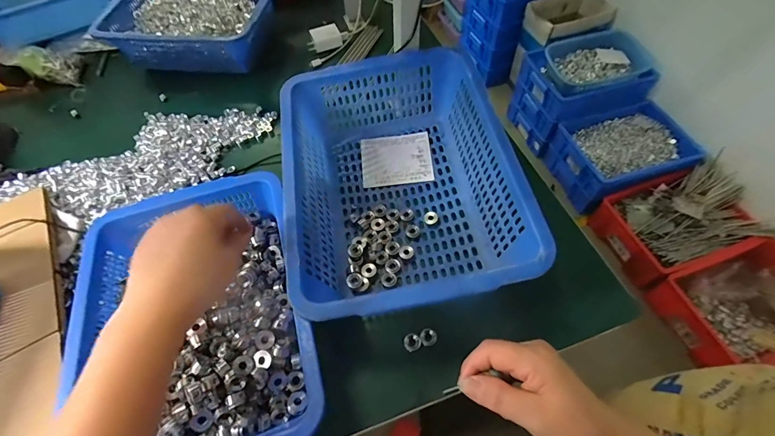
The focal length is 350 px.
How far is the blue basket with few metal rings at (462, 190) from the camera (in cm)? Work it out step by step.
Opposite edges: (284, 236), (554, 238)
Real size ≈ 36.0 cm
Size in pixels = √((554 − 284)² + (238 − 236)²) = 270 px
Distance from the camera = focal length × real size ÷ size in pixels = 350 × 36.0 ÷ 270 = 46.7 cm
